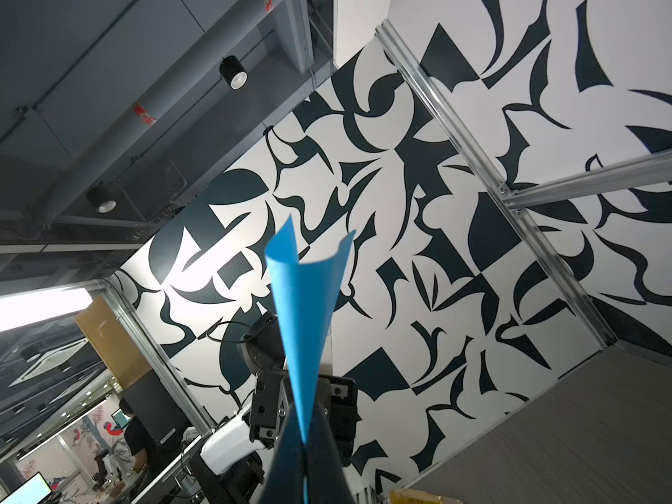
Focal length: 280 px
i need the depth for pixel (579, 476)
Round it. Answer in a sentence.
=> The depth of pixel (579, 476) is 0.54 meters.
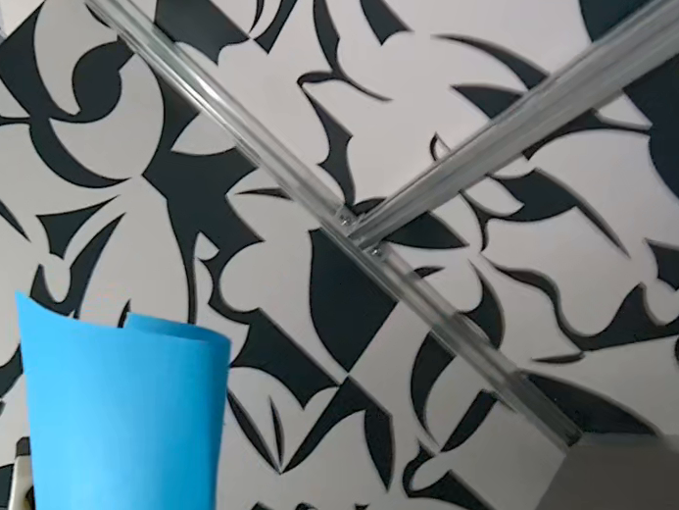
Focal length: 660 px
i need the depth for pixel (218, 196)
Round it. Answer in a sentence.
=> The depth of pixel (218, 196) is 0.89 meters.
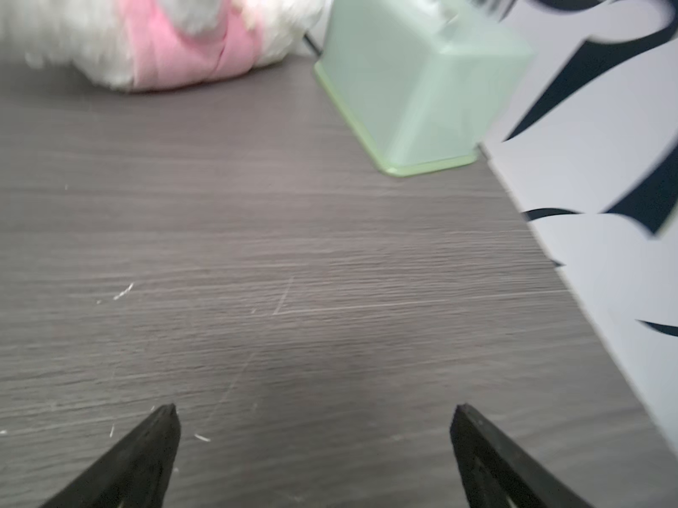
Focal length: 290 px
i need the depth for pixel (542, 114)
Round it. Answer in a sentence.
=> The depth of pixel (542, 114) is 0.32 meters.
